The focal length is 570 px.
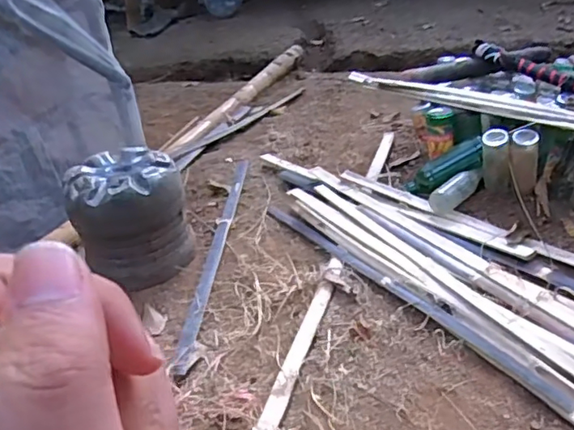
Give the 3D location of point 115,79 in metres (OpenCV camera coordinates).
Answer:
(-0.543, -0.432, 1.868)

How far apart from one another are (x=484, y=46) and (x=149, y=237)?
1.064 meters

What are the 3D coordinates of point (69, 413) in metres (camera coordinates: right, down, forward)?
(-0.038, 0.035, 0.104)

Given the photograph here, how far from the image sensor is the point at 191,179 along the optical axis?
66.96 inches

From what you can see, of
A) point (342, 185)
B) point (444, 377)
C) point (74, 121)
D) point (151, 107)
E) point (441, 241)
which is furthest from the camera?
point (151, 107)

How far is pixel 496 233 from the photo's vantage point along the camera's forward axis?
119.5 centimetres

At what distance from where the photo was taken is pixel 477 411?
2.824ft

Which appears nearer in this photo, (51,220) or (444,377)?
(444,377)

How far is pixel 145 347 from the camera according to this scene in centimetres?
14.3

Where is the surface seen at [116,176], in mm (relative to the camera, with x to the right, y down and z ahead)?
(-348, -79, 1207)

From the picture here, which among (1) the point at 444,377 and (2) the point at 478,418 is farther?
(1) the point at 444,377

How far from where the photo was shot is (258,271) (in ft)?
4.143

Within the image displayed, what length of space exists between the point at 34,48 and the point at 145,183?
2.197 ft

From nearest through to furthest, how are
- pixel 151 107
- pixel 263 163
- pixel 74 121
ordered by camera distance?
pixel 263 163 < pixel 74 121 < pixel 151 107

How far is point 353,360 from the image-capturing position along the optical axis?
3.307 ft

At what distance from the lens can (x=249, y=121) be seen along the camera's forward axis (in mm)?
2104

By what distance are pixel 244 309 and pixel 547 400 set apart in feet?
1.938

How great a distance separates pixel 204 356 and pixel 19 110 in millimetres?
884

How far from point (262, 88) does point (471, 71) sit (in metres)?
1.034

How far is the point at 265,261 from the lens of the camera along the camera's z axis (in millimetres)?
1299

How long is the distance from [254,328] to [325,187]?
498mm

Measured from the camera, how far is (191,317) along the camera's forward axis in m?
1.160
